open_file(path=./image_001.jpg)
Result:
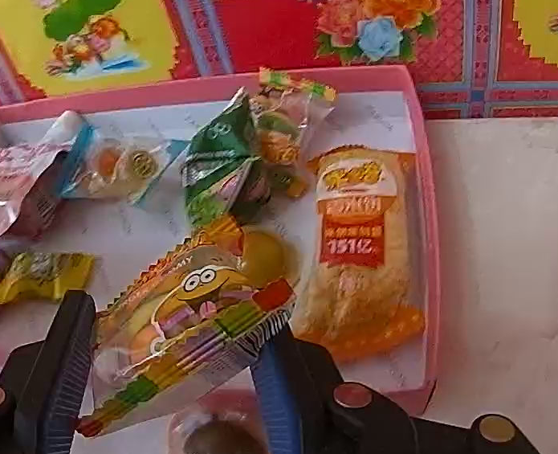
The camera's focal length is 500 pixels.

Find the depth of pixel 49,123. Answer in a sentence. Pixel 49,123 sits 0.295 meters from the camera.
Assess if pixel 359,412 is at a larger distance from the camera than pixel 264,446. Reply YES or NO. NO.
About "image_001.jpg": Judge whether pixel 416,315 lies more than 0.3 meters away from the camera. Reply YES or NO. NO.
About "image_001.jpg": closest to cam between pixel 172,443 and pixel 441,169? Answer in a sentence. Between pixel 172,443 and pixel 441,169, the one more in the foreground is pixel 172,443.
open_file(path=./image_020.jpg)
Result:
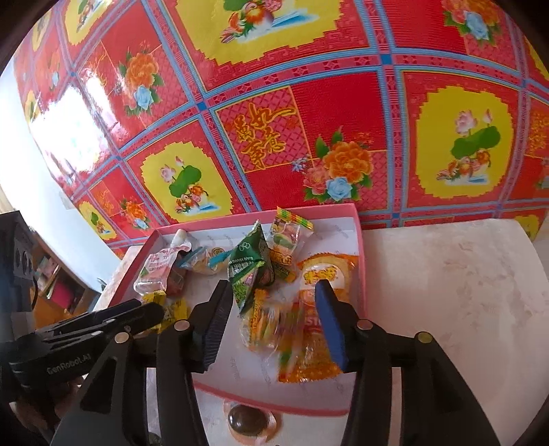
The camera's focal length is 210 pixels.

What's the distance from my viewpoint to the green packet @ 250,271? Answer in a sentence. The camera is separated from the green packet @ 250,271 by 0.165 meters.
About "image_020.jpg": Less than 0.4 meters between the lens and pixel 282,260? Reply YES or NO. YES.
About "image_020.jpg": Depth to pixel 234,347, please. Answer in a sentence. The depth of pixel 234,347 is 0.152 meters.
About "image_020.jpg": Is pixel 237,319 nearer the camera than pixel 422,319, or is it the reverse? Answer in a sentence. In the comparison between pixel 237,319 and pixel 422,319, the closer to the camera is pixel 422,319.
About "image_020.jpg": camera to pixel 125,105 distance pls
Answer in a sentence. Along the camera's viewing axis, pixel 125,105 is 0.147 meters out.
